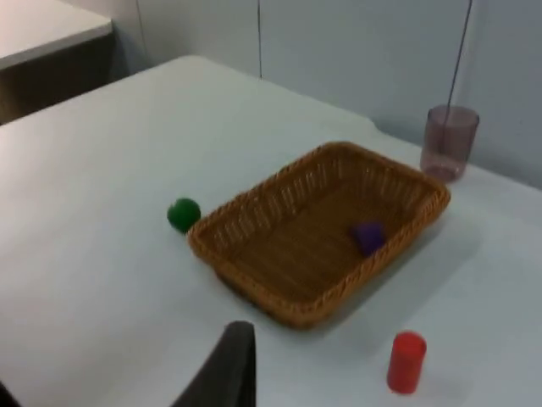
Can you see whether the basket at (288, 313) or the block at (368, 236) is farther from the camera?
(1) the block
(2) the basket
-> (1)
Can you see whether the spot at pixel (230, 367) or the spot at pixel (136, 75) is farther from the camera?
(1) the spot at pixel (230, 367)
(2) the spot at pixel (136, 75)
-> (2)
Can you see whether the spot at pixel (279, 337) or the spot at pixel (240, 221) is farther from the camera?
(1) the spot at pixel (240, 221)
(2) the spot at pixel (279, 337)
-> (1)
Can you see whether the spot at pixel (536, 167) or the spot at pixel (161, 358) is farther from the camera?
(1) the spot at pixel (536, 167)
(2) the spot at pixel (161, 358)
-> (1)
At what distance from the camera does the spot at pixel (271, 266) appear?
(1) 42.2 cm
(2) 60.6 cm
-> (2)
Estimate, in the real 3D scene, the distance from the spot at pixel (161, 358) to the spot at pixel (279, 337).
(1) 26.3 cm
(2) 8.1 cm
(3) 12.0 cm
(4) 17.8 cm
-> (3)
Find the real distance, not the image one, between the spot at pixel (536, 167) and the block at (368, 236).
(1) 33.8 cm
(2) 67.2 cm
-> (1)
